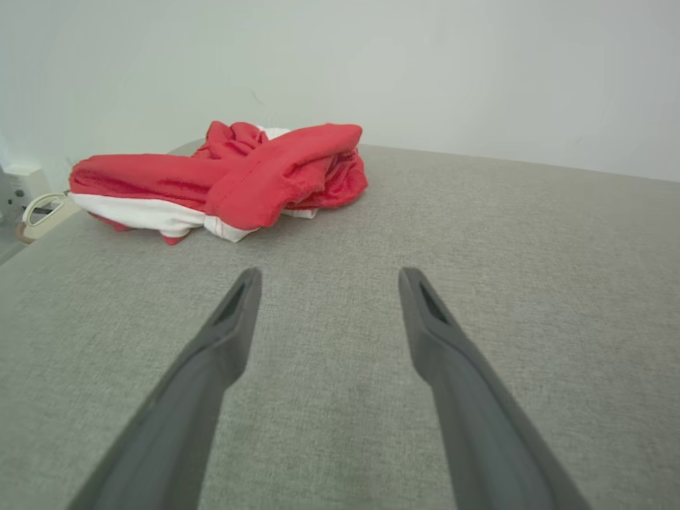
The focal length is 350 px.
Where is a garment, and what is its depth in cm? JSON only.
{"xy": [251, 178], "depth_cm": 24.2}
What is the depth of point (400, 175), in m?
0.355
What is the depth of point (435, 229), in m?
0.271
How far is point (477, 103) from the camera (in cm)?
56.2
